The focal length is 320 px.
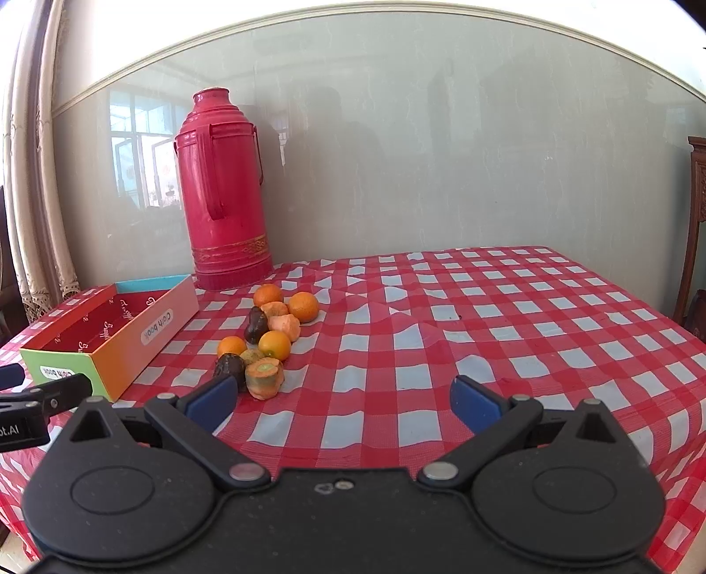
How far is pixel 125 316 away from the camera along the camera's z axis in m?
0.47

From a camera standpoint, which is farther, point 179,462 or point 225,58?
point 225,58

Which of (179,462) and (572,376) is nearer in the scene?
(179,462)

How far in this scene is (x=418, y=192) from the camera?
623mm

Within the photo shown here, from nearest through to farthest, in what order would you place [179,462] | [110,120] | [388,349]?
[179,462] → [388,349] → [110,120]

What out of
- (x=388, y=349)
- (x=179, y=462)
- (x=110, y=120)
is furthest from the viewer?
(x=110, y=120)

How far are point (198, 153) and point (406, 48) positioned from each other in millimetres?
454

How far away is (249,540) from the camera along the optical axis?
0.04m

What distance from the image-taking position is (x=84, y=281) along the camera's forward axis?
0.72 m

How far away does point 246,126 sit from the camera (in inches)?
19.23

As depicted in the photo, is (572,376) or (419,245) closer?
(572,376)

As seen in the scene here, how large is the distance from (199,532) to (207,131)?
0.51m

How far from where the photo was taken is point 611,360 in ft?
0.78

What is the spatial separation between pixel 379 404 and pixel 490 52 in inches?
27.95

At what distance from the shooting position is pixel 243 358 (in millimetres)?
285

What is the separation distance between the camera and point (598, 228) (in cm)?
61.5

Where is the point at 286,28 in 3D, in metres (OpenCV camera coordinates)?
(-0.121, -0.561, 0.502)

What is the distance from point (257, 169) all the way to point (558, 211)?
64.3 centimetres

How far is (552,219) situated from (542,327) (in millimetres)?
443

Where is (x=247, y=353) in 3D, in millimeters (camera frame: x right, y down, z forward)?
(-90, 49, 292)

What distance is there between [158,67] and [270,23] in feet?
0.92

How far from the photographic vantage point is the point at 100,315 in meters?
0.42

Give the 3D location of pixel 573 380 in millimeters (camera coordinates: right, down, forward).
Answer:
(198, 70, 228)
